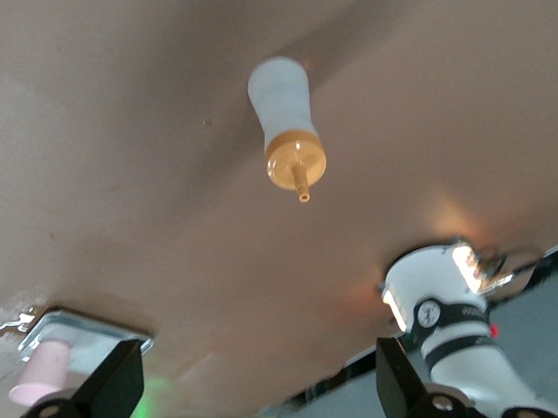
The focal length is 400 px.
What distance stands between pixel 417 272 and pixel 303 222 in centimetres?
22.4

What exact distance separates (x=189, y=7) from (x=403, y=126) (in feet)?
0.982

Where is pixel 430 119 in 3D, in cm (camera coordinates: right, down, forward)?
(20.0, -11.9, 51.6)

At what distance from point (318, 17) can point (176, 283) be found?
1.602ft

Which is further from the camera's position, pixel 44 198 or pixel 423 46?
pixel 44 198

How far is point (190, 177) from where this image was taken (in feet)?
1.775

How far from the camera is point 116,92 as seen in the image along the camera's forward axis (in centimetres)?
44.7

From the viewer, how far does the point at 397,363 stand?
0.128 m

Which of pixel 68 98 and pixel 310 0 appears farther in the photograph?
pixel 68 98

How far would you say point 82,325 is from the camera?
27.55 inches

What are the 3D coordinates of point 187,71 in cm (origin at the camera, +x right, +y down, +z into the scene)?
(-10.2, -15.3, 43.8)

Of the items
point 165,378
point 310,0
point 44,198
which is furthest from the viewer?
point 165,378

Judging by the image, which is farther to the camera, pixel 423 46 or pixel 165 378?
pixel 165 378

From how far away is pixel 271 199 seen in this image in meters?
0.584

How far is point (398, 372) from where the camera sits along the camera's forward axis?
0.122m

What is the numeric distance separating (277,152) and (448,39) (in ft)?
0.877

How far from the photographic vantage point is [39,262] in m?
0.624

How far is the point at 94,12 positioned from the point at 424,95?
0.382 metres

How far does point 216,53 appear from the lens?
0.429m

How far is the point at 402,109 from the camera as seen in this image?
19.69 inches

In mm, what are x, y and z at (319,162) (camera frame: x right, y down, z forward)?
(35, -41, 343)

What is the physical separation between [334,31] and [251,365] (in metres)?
0.769

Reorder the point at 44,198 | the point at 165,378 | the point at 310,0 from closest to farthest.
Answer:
1. the point at 310,0
2. the point at 44,198
3. the point at 165,378
